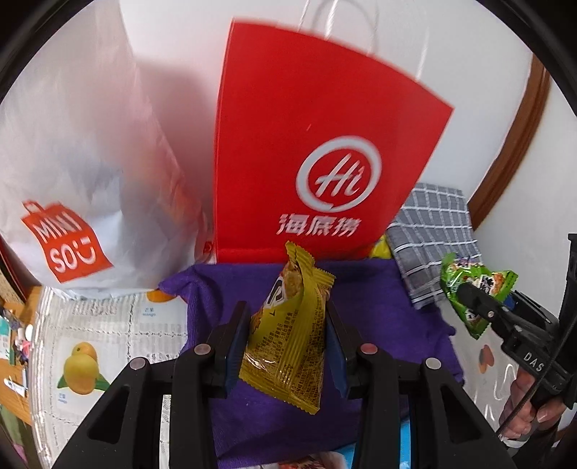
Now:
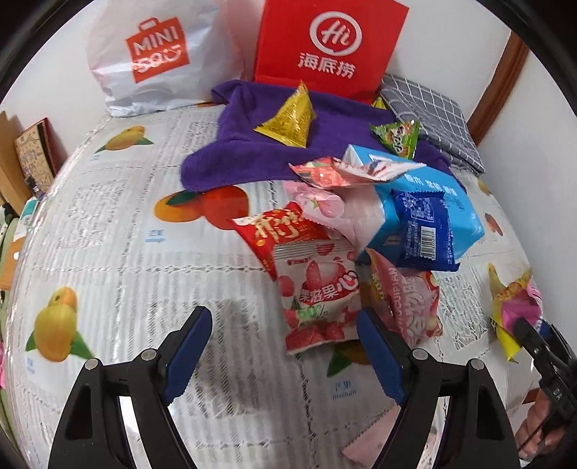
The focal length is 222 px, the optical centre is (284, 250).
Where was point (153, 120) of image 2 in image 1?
[103, 330]
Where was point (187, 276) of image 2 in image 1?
out of view
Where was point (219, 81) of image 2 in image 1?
[167, 268]
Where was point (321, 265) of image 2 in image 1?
out of view
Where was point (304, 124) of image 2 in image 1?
hidden
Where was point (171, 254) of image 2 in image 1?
out of view
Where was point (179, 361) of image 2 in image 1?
on the gripper
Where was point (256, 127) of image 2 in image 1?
hidden
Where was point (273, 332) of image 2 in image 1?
out of view
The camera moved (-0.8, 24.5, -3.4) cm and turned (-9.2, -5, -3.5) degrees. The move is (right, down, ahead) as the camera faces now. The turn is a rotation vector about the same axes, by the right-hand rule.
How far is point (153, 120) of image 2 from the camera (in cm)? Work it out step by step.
Same point in image 1: (103, 330)
Lens distortion: too large to triangulate
Depth ≈ 24.7 cm
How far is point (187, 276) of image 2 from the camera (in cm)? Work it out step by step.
Same point in image 1: out of view, so can't triangulate
Depth ≈ 14.5 cm
